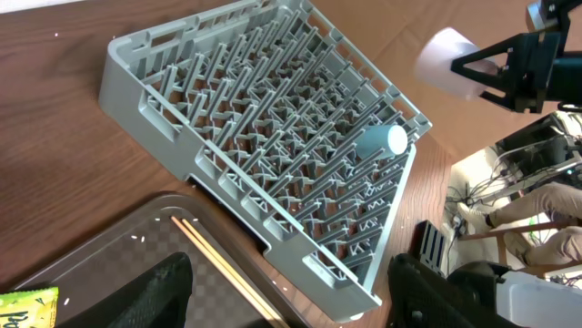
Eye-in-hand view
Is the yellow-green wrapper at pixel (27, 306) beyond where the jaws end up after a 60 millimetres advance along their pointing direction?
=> yep
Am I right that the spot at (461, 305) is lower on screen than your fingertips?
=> yep
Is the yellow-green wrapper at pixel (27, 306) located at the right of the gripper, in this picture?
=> nope
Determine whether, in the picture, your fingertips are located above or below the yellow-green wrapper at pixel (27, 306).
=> above
